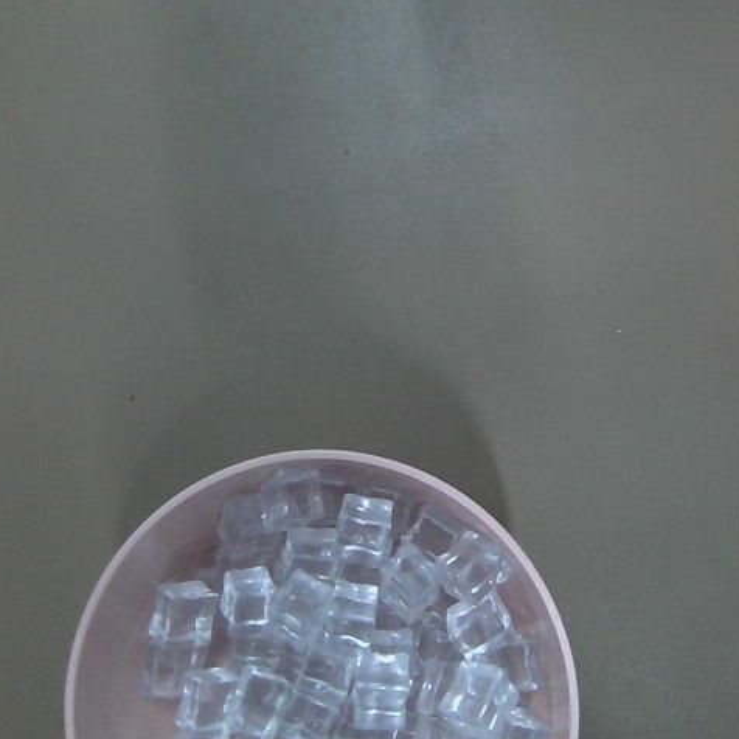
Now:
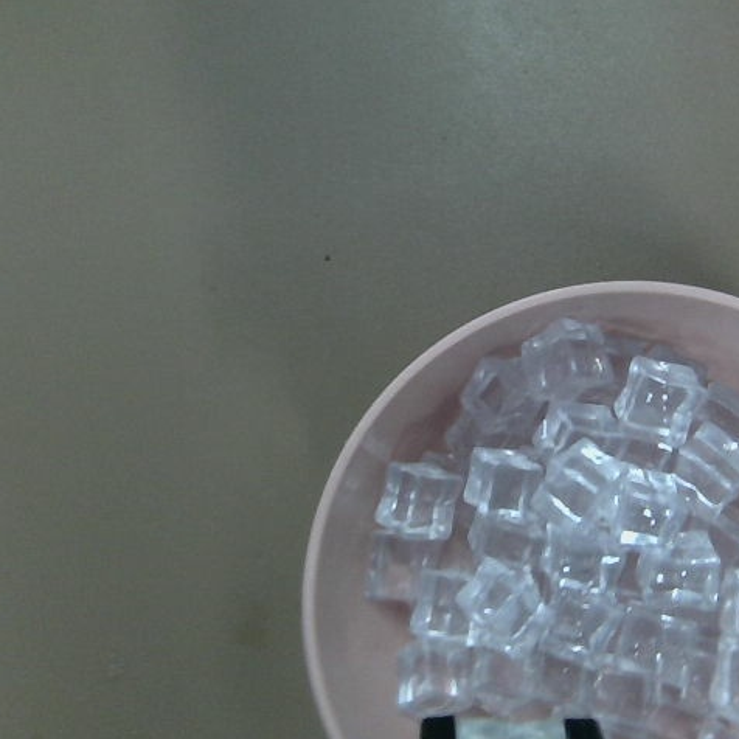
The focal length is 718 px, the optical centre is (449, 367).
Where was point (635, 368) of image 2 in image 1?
[347, 504]
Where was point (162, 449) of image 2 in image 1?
out of view
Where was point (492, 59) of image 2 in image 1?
[268, 230]
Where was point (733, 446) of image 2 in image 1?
[427, 563]
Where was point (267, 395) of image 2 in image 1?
[83, 515]
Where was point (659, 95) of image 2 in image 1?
[403, 258]
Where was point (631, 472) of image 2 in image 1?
[344, 588]
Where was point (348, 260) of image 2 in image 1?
[150, 398]
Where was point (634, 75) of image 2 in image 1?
[383, 242]
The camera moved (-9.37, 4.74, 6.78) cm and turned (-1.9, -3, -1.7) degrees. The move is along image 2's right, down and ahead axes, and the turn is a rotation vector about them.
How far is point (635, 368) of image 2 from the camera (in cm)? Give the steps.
In image 1: (347, 504)
Lens distortion: small
Without the rotation = (347, 504) rotated by (1.9, 3, 1.7) degrees = (382, 476)
Disparity in x = 382 − 635 = -253 px
Pixels from centre = 382 − 449 = -67 px
Depth = (focal length × move right − pixels from centre × move ahead) ÷ disparity = (718 × (-9.37) − (-67) × 6.78) ÷ (-253) = (-6727.66 − (-454.26)) ÷ (-253) = -6273.4 ÷ (-253) = 24.8 cm
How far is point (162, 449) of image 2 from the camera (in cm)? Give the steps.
In image 1: out of view, so can't triangulate
Depth by eye ≈ 32.8 cm
